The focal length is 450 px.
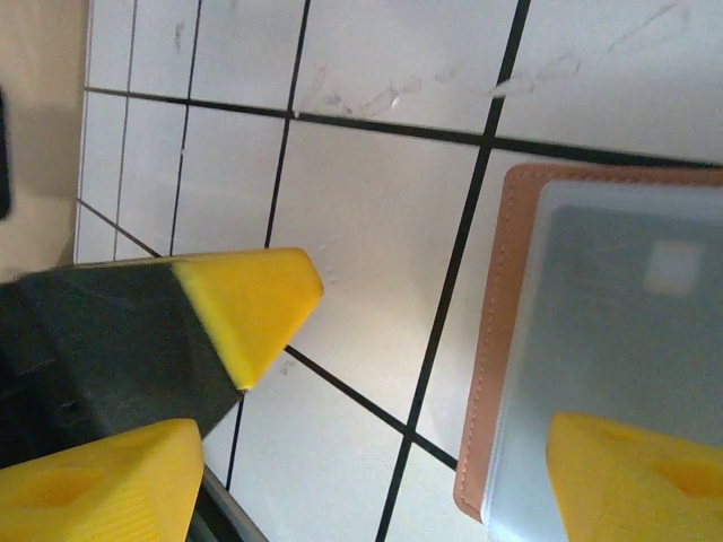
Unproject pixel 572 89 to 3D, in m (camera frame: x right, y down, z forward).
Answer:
(0.055, -0.049, 0.115)

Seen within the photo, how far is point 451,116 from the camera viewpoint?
0.461 feet

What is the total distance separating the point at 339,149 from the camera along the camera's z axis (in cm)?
17.6

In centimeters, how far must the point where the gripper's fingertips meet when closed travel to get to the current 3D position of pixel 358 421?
8.3

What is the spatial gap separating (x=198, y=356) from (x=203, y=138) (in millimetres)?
182

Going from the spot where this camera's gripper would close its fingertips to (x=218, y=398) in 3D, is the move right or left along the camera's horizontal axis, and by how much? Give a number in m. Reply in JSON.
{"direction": "left", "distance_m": 0.036}

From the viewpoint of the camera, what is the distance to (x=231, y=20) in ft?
0.743

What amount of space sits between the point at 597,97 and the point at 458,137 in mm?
40

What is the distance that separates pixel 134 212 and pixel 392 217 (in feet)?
0.793

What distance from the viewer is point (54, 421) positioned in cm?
10.2

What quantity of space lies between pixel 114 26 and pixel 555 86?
1.167ft

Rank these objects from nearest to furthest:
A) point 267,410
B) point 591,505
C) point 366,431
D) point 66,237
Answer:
point 591,505
point 366,431
point 267,410
point 66,237

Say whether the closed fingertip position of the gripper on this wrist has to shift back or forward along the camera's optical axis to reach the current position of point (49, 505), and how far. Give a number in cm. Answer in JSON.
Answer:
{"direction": "back", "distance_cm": 2.5}

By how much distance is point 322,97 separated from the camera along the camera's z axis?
0.181m

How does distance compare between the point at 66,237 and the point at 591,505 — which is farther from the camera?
the point at 66,237

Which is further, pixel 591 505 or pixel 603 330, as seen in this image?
pixel 603 330

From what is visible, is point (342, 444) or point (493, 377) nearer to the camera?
point (493, 377)

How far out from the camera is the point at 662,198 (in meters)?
0.093

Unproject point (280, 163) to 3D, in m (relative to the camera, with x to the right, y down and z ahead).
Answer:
(-0.036, -0.051, 0.202)

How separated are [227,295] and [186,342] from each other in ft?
0.046

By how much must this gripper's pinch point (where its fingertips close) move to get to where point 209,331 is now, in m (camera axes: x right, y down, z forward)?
(-0.037, -0.021, 0.010)

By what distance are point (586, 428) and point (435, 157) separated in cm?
9.4

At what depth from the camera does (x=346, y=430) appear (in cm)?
17.8

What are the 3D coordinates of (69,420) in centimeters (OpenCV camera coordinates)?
(-6.7, 3.3, 10.2)

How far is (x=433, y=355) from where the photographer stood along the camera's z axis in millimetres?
148

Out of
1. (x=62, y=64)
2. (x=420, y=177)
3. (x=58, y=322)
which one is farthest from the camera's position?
(x=62, y=64)

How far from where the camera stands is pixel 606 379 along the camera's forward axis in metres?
0.101
